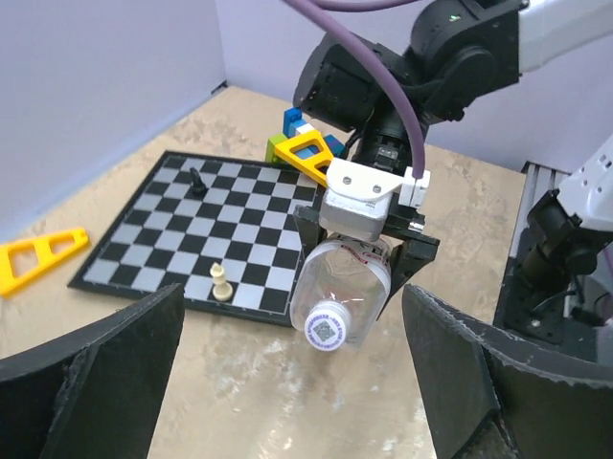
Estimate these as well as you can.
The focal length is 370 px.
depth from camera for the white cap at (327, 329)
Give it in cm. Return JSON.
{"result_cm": 25}
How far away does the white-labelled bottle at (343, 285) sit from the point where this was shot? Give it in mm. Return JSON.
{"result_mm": 294}
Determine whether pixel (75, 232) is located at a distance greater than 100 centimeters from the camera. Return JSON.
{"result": false}
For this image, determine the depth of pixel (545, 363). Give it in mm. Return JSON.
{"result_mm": 73}
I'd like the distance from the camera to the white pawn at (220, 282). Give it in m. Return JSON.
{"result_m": 0.47}
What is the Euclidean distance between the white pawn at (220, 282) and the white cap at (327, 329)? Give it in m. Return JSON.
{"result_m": 0.25}
